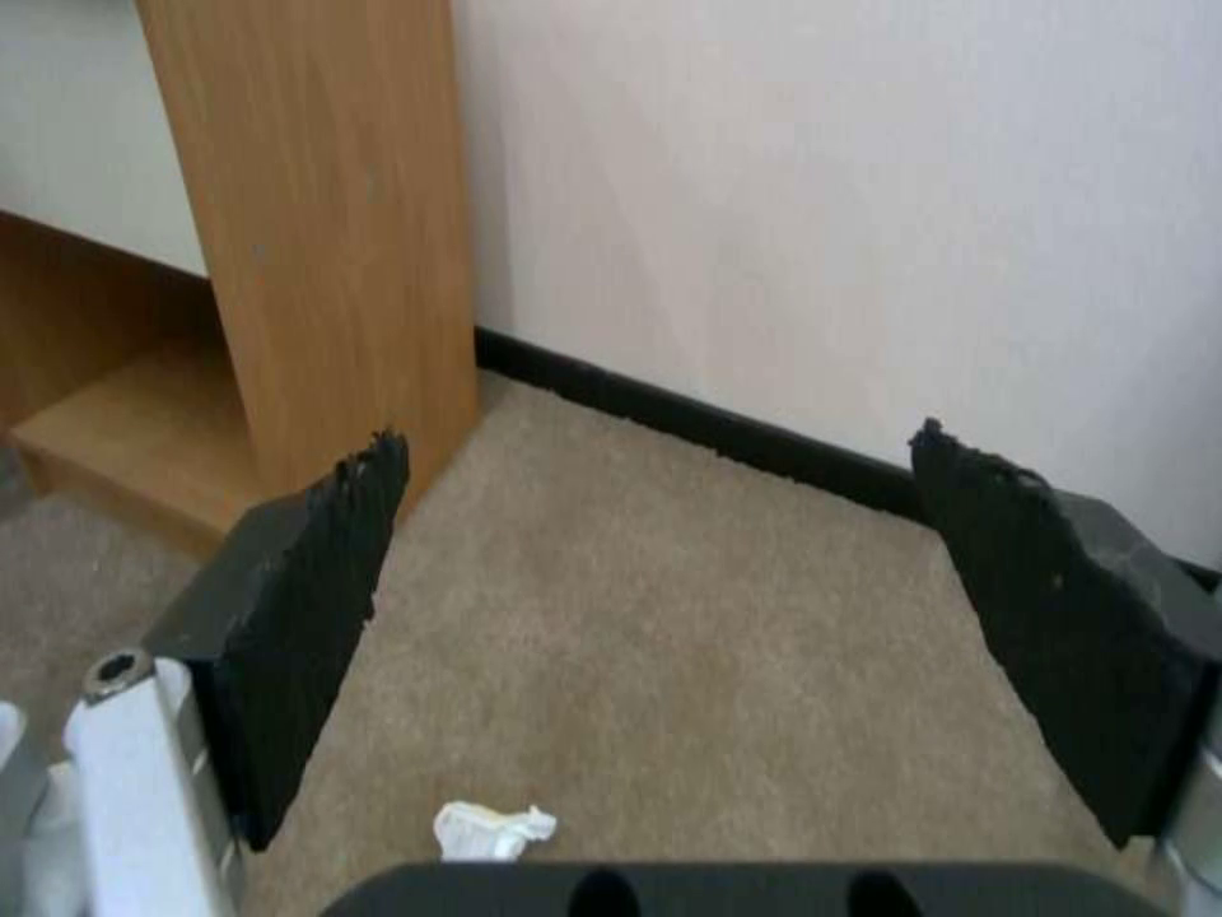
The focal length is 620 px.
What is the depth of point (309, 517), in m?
0.09
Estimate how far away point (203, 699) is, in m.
0.07
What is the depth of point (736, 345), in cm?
73.1
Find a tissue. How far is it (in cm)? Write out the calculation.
Position in the image: (497, 829)
Opposite edges: (433, 831), (554, 831)
Size in the image = 554 − 433 = 121 px
True size ≈ 9.2 cm
Distance = focal length × true size ÷ size in the image = 620 × 9.2 ÷ 121 = 47.1 cm
